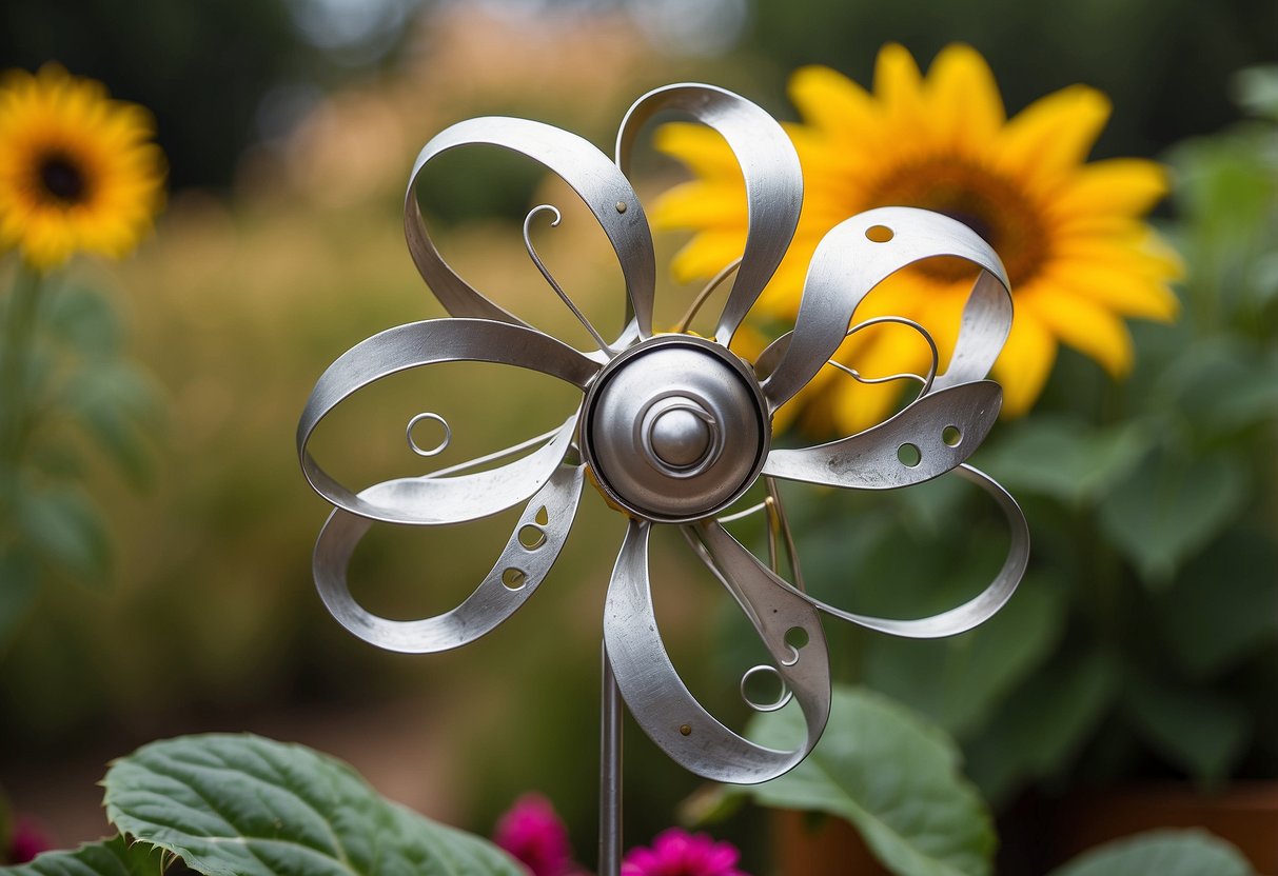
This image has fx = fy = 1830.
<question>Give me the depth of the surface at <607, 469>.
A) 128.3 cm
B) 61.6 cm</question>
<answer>B</answer>
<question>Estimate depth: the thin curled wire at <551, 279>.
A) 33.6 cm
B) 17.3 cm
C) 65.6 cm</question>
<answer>C</answer>
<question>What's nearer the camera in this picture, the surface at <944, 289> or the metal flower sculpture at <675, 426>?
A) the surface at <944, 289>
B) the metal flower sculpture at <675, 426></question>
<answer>B</answer>
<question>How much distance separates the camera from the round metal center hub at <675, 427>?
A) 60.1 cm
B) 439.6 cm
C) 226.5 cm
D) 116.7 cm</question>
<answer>A</answer>
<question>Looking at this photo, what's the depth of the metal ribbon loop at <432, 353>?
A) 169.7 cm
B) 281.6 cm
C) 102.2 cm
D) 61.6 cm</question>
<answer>D</answer>
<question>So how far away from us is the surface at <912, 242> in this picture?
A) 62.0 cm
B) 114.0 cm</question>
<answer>A</answer>
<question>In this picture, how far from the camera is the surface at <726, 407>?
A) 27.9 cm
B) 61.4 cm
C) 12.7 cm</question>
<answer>B</answer>
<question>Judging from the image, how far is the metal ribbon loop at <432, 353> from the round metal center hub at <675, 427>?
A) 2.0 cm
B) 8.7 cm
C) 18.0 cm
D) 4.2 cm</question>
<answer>B</answer>
